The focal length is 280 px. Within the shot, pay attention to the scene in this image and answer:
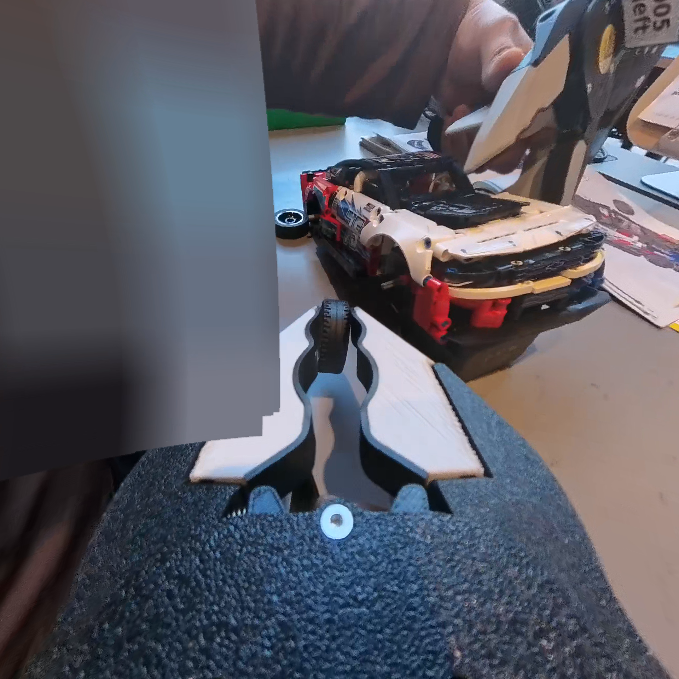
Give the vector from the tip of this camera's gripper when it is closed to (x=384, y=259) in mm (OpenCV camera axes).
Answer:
(34, -46, 60)

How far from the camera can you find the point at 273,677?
0.036m

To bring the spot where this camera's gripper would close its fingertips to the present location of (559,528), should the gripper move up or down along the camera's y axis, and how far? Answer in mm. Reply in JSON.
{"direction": "down", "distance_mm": 50}

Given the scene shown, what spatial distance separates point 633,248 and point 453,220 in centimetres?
29.8

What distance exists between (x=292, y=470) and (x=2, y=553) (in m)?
0.212

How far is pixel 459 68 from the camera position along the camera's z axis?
0.769 feet

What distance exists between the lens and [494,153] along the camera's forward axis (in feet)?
0.533

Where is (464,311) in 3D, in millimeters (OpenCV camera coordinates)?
(68, -15, 154)

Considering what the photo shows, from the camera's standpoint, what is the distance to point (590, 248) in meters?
0.152

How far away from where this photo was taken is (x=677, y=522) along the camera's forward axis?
5.99 inches

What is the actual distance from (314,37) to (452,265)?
23.2 cm

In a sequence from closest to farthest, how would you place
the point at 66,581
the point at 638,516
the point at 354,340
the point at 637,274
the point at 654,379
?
the point at 354,340 < the point at 638,516 < the point at 66,581 < the point at 654,379 < the point at 637,274

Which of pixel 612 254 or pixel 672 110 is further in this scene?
pixel 672 110

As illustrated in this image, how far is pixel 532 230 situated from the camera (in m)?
0.158

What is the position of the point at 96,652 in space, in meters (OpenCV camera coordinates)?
(-0.032, 0.042, 0.038)

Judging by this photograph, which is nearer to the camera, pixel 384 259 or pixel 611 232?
pixel 384 259

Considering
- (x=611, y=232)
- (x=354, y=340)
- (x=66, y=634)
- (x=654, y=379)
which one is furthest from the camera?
(x=611, y=232)

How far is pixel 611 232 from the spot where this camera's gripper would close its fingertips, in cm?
38.2

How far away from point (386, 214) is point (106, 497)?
302 mm

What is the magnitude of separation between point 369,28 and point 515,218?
20.1cm

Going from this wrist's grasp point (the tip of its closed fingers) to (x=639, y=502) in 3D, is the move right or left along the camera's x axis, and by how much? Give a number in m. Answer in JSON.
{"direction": "right", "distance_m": 0.167}

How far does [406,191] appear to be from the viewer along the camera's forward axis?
0.737ft

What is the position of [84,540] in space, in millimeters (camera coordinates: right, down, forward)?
(-174, 137, 194)

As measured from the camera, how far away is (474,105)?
0.238m

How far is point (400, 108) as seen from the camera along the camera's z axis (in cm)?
27.5

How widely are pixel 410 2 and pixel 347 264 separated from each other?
20.7cm
